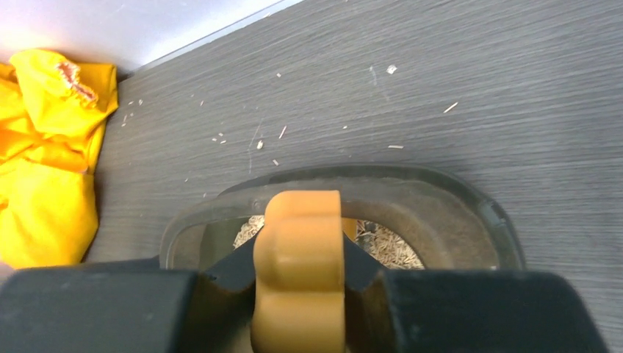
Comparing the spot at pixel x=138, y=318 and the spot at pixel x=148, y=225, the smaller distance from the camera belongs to the spot at pixel x=138, y=318.
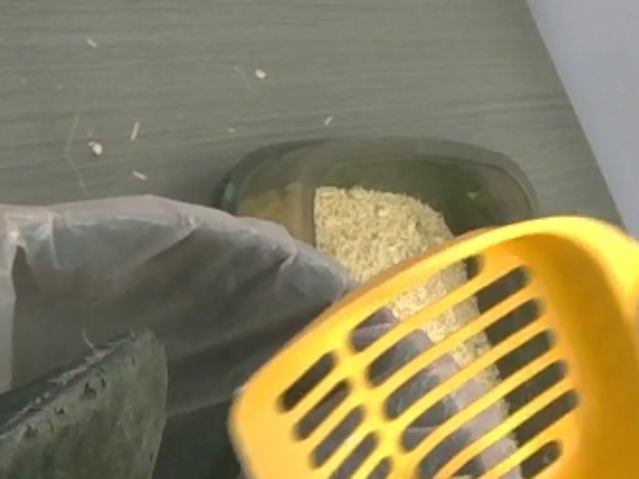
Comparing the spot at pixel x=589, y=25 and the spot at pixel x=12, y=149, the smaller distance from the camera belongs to the spot at pixel x=12, y=149.
